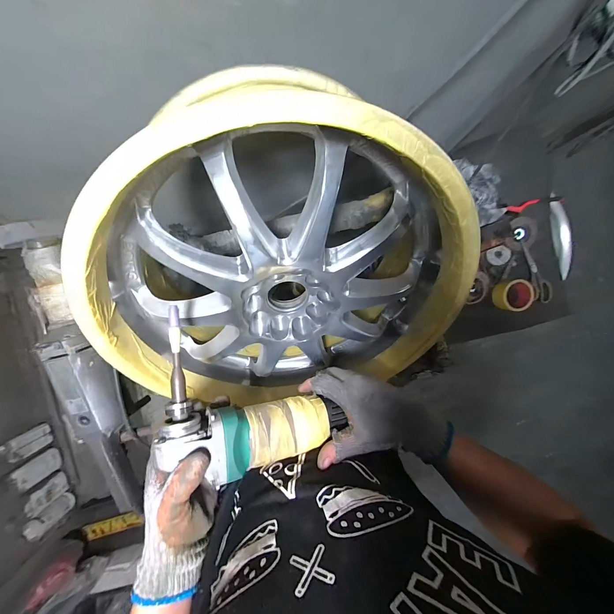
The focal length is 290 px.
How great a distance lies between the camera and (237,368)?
0.531 metres

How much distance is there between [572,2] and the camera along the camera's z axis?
0.391 metres

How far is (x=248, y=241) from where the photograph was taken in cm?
30.6

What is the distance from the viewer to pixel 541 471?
1255 millimetres

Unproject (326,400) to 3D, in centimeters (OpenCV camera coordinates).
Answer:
(2.4, 11.8, 36.4)

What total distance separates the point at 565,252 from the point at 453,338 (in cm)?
50.1

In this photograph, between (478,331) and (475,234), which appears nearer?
(475,234)

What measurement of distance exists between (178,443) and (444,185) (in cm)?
35.8

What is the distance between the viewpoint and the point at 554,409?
3.818 ft

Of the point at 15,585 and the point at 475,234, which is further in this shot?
the point at 15,585

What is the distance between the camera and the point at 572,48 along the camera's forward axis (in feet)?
1.481

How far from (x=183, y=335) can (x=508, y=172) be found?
90.1 cm

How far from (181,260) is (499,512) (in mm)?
450

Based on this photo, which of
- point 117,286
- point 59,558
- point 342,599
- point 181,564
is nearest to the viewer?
point 342,599

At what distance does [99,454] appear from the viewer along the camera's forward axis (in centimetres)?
49.9

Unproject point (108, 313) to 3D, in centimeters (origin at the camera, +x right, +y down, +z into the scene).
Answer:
(-23.4, 0.8, 34.0)

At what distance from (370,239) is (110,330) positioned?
1.081 feet

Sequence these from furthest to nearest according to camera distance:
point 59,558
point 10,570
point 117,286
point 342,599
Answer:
1. point 59,558
2. point 10,570
3. point 117,286
4. point 342,599

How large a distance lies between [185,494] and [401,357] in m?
0.347

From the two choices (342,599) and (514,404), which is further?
(514,404)

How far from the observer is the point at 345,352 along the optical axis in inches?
21.15

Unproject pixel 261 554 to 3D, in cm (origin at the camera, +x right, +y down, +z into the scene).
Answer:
(-3.8, 20.6, 24.0)

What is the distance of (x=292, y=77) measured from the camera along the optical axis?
36.0 cm
